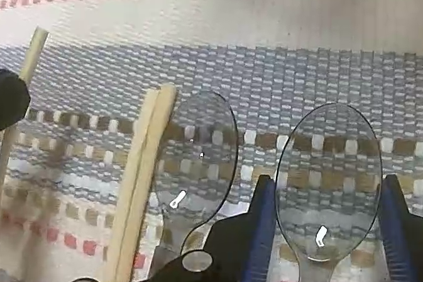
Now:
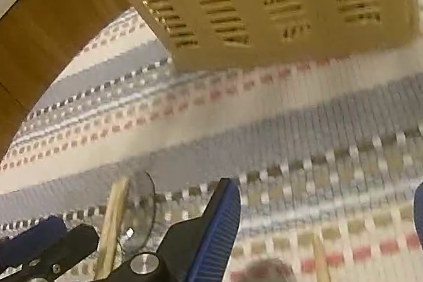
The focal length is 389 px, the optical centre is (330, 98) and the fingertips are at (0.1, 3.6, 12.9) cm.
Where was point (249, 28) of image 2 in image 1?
out of view
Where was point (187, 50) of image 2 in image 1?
out of view
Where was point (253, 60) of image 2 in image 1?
out of view
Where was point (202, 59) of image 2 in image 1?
out of view
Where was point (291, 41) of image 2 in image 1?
out of view
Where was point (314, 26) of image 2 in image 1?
out of view
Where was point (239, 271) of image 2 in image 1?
out of view
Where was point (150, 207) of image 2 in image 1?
[215, 148]
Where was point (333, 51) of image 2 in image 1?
out of view
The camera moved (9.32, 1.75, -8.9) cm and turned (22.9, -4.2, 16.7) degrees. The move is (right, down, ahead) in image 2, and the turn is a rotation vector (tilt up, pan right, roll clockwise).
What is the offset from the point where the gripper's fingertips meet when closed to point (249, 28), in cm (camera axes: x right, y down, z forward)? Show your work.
Match in image 1: out of view, so can't triangulate
Depth ≈ 24.0 cm
Right of the camera ≈ -5.2 cm
Down from the camera ≈ -4.4 cm
Offset = (right, down, depth) − fingertips = (-5.2, -4.4, 24.0) − (0.1, 3.6, 12.9) = (-5.3, -8.0, 11.1) cm
Would closing now pinch that exact spot? no
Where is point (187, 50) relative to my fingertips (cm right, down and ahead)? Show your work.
Match in image 1: out of view, so can't triangulate
Depth ≈ 26.9 cm
Right of the camera ≈ -10.5 cm
Down from the camera ≈ -3.5 cm
Offset = (right, down, depth) − fingertips = (-10.5, -3.5, 26.9) − (0.1, 3.6, 12.9) = (-10.6, -7.1, 14.0) cm
Would closing now pinch that exact spot? no
